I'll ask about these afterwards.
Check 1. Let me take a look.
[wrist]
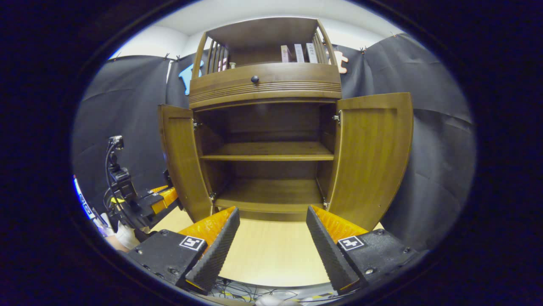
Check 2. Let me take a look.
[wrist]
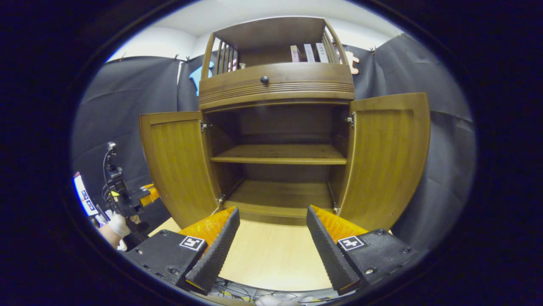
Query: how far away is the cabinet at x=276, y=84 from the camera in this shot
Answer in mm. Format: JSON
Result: {"answer_mm": 367}
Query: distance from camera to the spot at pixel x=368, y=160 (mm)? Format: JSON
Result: {"answer_mm": 280}
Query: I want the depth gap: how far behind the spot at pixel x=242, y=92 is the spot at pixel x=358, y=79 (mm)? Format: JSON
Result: {"answer_mm": 313}
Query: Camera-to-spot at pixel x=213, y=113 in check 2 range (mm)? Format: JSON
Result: {"answer_mm": 513}
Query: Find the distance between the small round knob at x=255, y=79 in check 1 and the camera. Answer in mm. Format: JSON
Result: {"answer_mm": 367}
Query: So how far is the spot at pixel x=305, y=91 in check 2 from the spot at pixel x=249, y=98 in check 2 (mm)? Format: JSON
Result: {"answer_mm": 179}
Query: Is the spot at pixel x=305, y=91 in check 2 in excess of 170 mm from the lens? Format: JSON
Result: {"answer": true}
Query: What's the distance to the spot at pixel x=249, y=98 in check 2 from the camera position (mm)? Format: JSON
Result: {"answer_mm": 397}
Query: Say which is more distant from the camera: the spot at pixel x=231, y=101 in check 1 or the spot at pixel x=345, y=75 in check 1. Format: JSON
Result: {"answer": "spot at pixel x=345, y=75 in check 1"}
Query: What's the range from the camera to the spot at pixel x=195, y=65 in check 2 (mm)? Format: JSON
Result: {"answer_mm": 808}
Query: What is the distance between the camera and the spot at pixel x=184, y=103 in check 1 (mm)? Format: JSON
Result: {"answer_mm": 891}
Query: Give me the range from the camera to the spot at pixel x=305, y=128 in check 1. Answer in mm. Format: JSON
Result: {"answer_mm": 746}
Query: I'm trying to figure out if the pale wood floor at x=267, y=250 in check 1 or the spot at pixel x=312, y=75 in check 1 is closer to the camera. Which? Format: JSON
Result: {"answer": "spot at pixel x=312, y=75 in check 1"}
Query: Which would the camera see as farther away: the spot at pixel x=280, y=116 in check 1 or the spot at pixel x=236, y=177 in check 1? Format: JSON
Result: {"answer": "spot at pixel x=236, y=177 in check 1"}
